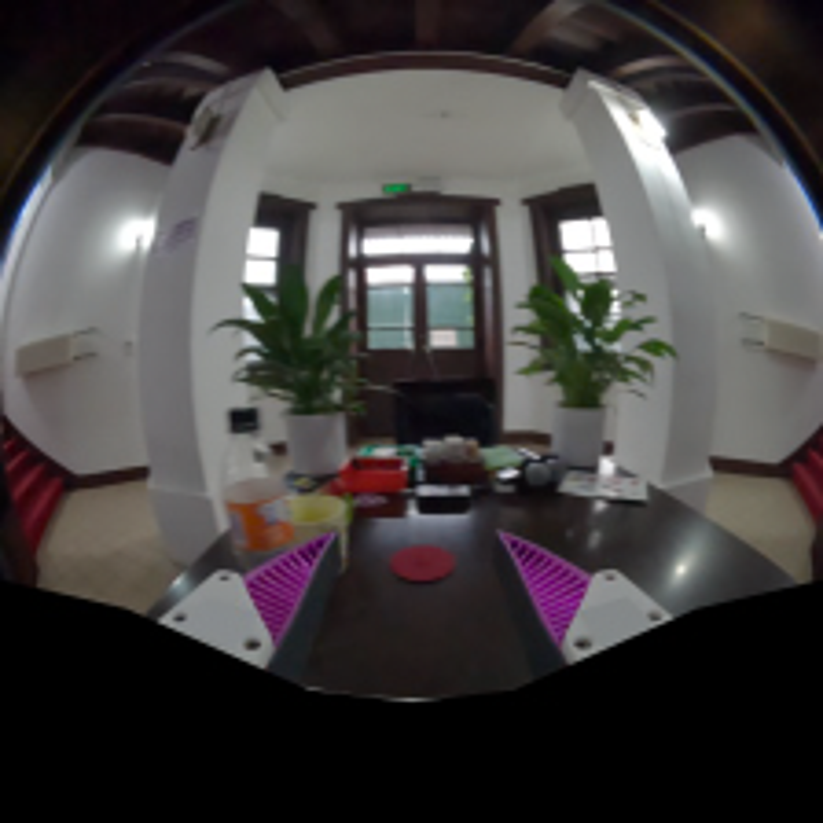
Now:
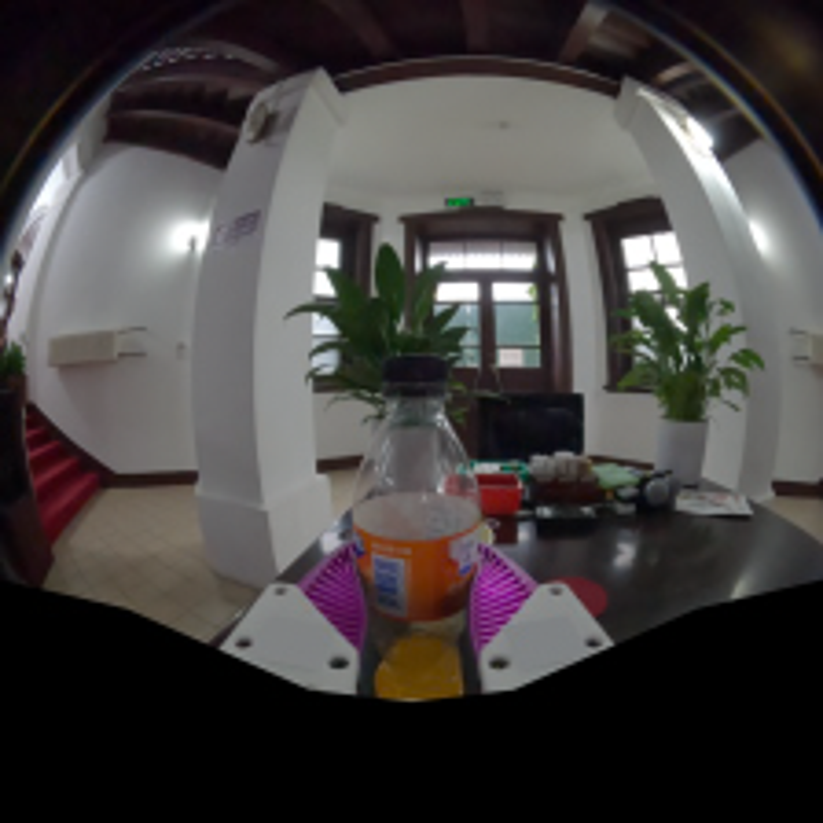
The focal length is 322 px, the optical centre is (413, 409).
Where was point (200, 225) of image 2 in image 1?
[146, 223]
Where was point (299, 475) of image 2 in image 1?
[237, 463]
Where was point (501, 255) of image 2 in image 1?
[436, 238]
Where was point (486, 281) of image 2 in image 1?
[421, 264]
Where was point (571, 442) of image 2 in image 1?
[480, 425]
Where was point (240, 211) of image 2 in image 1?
[178, 218]
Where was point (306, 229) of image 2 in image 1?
[239, 232]
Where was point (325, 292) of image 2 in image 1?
[263, 281]
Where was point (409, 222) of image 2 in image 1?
[346, 208]
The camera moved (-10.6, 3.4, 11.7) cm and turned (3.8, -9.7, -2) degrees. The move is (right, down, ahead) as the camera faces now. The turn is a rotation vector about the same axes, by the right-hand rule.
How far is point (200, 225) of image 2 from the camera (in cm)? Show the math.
Match in image 1: (146, 223)
Lens distortion: too large to triangulate
Estimated depth: about 245.8 cm
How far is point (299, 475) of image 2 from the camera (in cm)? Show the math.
Match in image 1: (237, 463)
Lens distortion: too large to triangulate
Estimated depth: about 149.7 cm
